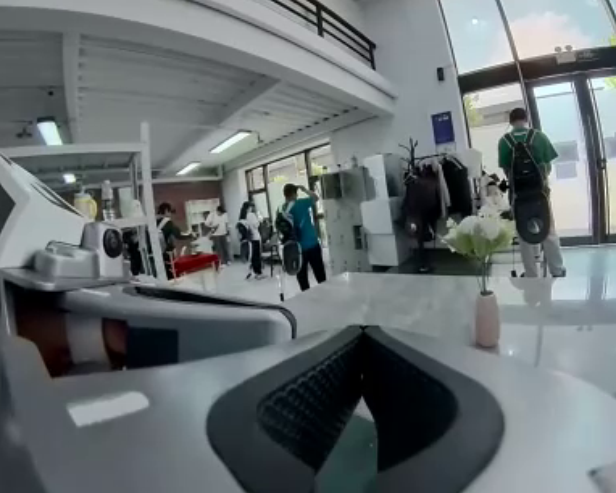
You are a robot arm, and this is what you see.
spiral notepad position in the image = No spiral notepad in this image.
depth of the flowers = 0.39 metres.
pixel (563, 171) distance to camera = 1.98 metres.
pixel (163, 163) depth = 5.20 metres.
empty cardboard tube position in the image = Not found.
